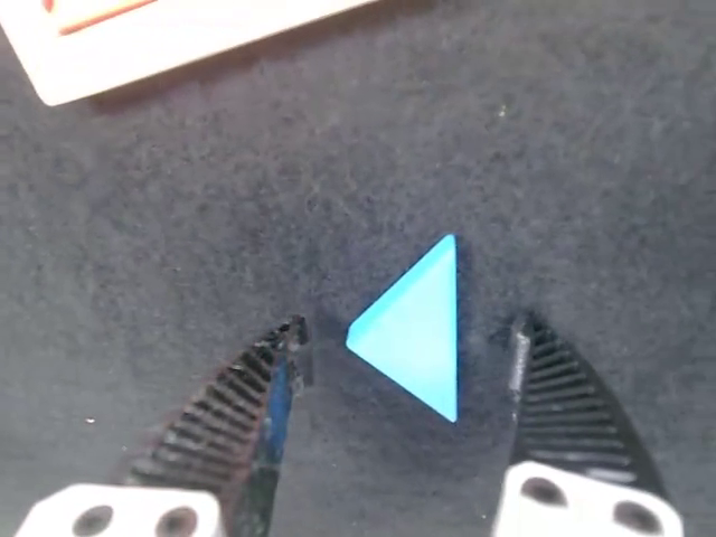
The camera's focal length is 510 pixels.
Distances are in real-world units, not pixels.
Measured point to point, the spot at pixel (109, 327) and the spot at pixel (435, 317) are 8.8 cm apart.
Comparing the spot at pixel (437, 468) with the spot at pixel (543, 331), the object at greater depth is the spot at pixel (437, 468).
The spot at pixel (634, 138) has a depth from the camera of 9.1 cm.
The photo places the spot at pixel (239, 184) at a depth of 11.0 cm.
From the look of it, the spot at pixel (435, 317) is 11.4 cm from the camera.
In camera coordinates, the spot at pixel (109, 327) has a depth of 13.8 cm.
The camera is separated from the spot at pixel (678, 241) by 9.8 cm.
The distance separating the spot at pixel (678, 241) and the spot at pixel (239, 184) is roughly 8.9 cm.
